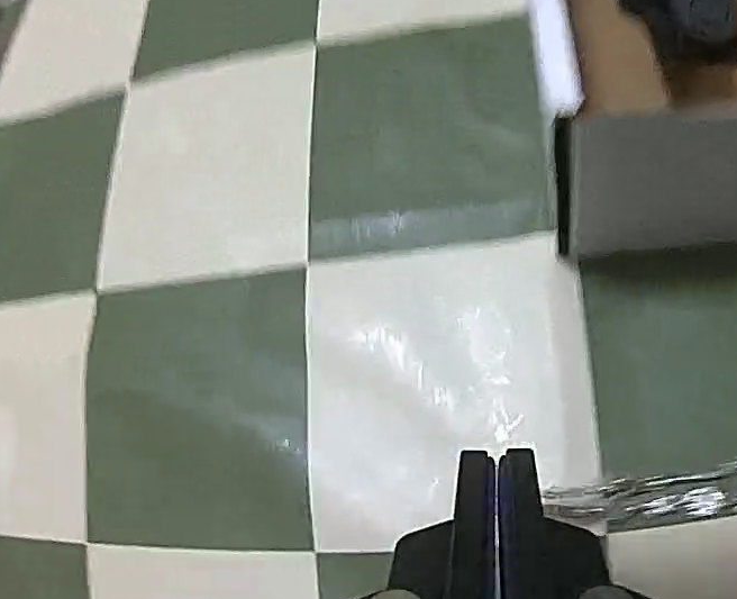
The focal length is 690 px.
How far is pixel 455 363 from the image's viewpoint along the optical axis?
18.0cm

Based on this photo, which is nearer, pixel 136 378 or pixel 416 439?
pixel 416 439

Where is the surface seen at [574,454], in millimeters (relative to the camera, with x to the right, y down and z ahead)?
(51, 39, 165)

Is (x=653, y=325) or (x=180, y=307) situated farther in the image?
(x=180, y=307)

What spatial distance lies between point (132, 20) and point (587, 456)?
23.6cm

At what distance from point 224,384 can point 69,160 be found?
4.47 inches

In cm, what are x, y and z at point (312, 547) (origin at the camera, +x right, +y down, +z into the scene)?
(-1.6, 6.6, 17.6)

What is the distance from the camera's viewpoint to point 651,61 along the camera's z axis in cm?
19.1

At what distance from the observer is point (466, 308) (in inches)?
7.25

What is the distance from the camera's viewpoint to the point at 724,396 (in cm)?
15.9

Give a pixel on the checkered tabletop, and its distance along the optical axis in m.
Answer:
[214, 221], 0.214 m

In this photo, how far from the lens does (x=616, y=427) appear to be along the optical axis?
0.164 metres

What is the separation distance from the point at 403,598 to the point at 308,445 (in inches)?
4.18

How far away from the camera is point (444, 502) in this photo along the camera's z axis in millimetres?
171

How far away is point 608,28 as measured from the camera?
197mm

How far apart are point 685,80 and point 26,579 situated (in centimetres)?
26.3

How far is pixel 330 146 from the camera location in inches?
8.31

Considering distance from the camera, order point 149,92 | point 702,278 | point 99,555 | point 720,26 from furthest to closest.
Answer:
point 149,92 > point 99,555 > point 702,278 > point 720,26

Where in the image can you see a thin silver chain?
[707,495]
